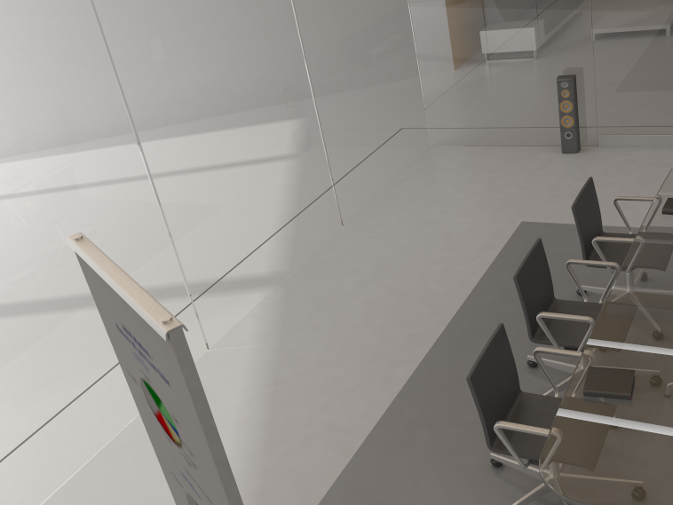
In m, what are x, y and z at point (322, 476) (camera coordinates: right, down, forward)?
(-0.07, 1.16, 4.08)

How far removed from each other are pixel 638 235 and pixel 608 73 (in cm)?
316

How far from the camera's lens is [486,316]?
5079mm

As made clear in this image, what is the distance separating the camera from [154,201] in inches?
193

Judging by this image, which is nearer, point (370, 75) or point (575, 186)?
point (575, 186)

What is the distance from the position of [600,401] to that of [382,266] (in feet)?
9.99

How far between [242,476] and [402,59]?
4610mm

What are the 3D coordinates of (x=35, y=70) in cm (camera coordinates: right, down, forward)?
(-155, -94, 413)

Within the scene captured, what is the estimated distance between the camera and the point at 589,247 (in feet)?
15.1

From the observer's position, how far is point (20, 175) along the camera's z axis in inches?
161

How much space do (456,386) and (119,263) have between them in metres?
2.10

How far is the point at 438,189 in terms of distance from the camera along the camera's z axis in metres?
7.08

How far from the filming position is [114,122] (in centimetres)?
459

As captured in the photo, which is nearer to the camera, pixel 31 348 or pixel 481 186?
pixel 31 348

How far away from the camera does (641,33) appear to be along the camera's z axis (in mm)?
6549

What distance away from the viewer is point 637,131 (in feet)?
22.8

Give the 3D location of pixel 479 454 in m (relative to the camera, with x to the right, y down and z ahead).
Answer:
(0.72, 1.03, 3.97)

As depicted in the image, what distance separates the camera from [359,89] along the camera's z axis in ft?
22.5

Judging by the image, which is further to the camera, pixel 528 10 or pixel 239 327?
pixel 528 10

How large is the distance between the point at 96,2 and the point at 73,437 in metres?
2.44

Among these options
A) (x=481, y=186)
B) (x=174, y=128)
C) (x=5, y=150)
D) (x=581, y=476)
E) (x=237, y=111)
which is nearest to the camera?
(x=581, y=476)

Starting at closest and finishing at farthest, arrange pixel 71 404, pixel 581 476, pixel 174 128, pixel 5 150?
pixel 581 476
pixel 5 150
pixel 71 404
pixel 174 128

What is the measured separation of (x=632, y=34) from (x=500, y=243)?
7.46 ft
